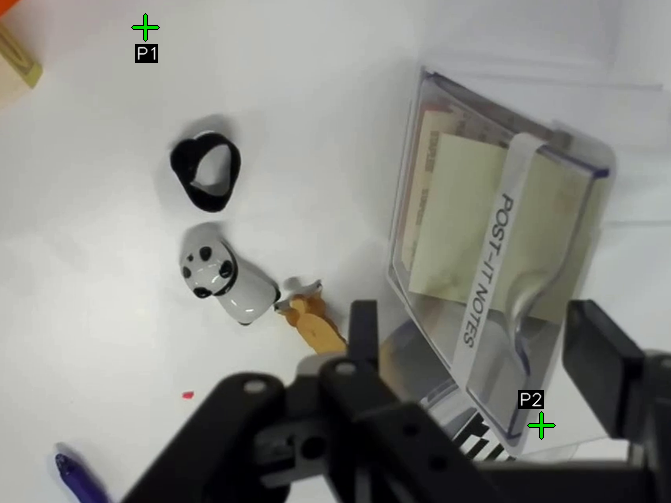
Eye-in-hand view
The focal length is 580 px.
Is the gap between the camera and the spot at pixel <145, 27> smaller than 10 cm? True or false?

False

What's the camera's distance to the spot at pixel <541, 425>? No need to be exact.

19 cm

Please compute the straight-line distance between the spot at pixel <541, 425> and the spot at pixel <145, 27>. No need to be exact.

21 cm

